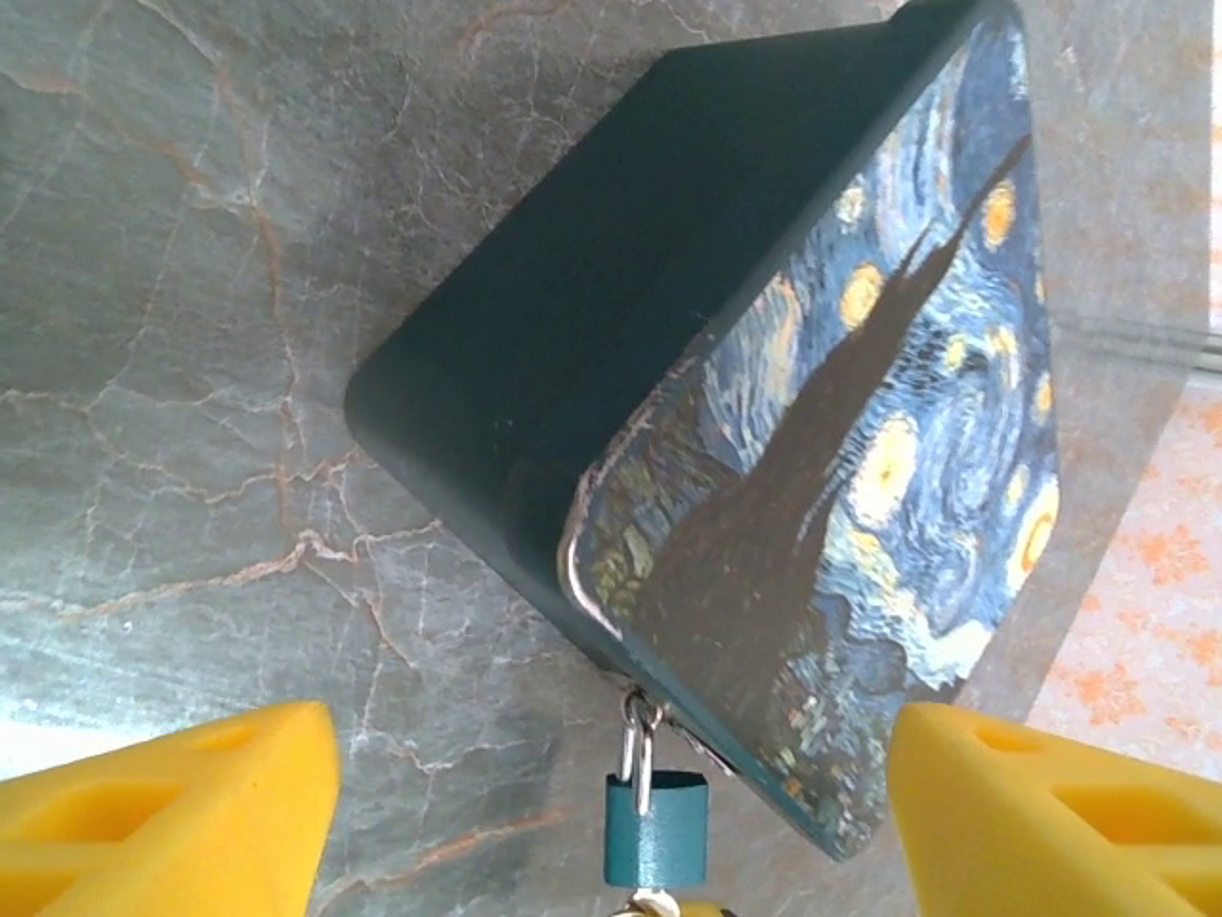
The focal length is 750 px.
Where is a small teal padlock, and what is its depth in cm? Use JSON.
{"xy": [655, 830], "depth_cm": 17.4}
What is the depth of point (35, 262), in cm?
11.0
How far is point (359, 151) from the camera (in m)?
0.14
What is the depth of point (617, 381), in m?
0.10
